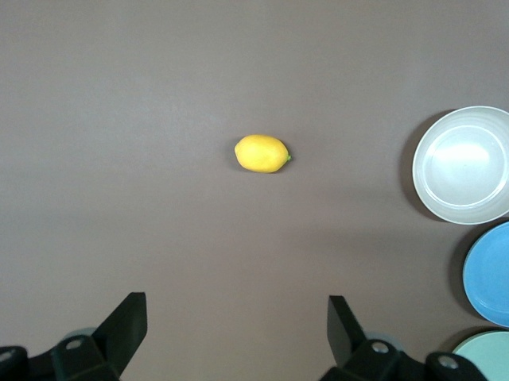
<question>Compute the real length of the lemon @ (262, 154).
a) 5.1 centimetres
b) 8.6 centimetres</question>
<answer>b</answer>
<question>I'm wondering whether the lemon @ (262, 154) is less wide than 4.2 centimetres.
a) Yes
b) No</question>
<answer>b</answer>
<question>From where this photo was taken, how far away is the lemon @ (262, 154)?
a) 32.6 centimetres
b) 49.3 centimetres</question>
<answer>b</answer>
